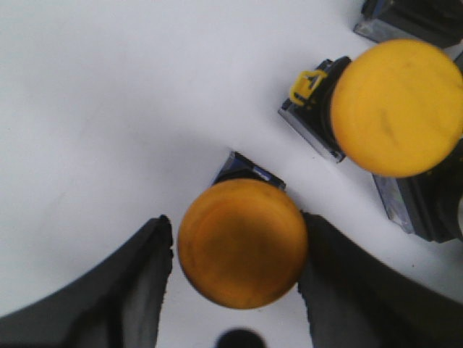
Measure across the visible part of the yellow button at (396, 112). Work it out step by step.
True size ~ 4.1 cm
Endpoints: (396, 40), (396, 176)
Size in the image = 176 - 40 = 136 px
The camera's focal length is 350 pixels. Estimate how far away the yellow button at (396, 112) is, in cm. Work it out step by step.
Distance from the camera = focal length * true size / size in the image = 350 * 4.1 / 136 = 10.6 cm
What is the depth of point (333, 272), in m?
0.090
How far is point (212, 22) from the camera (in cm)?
16.8
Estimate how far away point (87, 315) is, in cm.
6.4
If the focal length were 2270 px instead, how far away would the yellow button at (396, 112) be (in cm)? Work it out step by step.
Distance from the camera = focal length * true size / size in the image = 2270 * 4.1 / 136 = 68.4 cm
